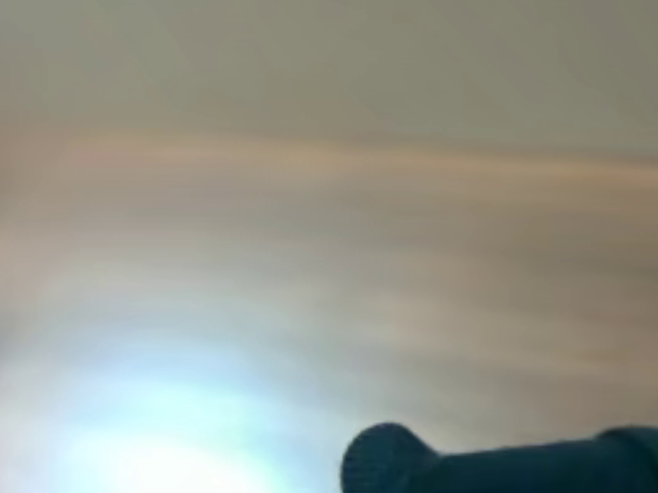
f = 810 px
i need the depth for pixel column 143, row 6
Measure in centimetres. 63.7 centimetres.
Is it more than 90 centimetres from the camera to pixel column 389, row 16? No.
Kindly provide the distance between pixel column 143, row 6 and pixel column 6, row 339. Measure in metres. 0.299 metres.
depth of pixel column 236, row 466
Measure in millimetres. 547 millimetres.
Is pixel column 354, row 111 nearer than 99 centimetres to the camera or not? Yes.
